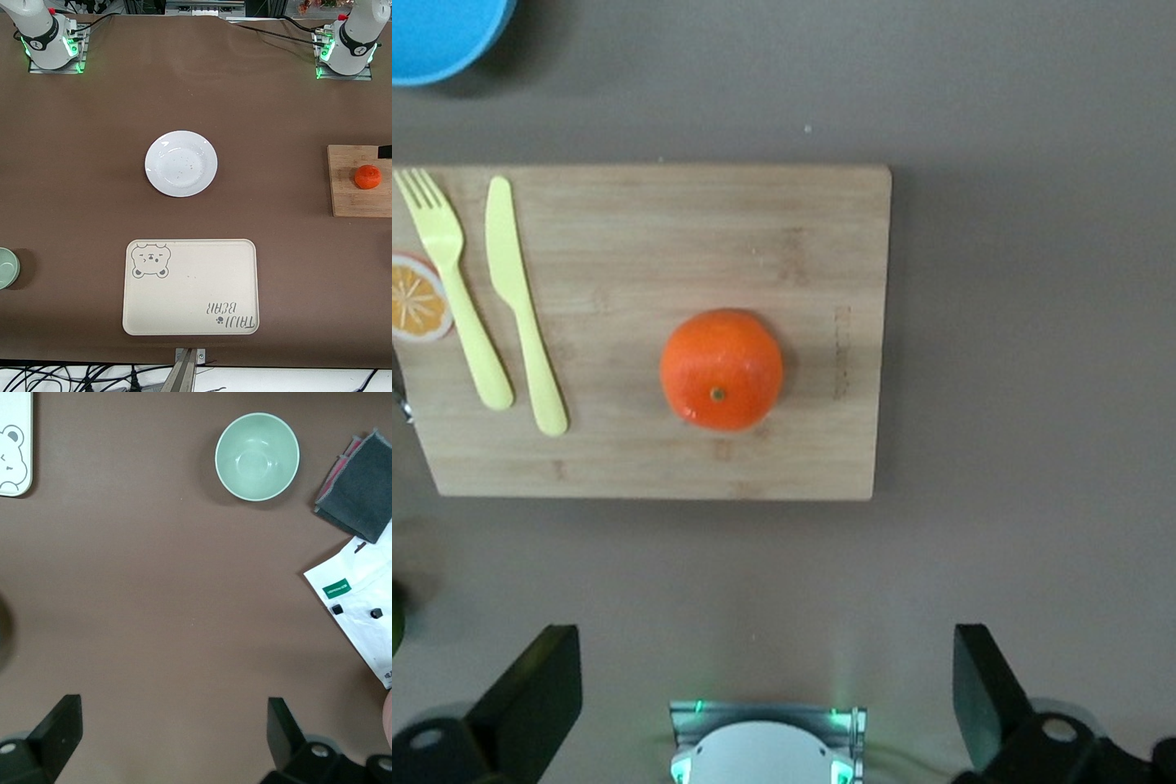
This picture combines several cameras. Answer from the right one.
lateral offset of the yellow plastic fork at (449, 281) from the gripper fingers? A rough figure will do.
left 21 centimeters
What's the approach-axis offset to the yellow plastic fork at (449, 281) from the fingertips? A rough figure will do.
24 centimeters
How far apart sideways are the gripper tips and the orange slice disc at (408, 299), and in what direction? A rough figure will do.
left 24 centimeters
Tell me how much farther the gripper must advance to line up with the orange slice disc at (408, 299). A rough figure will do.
25 centimeters
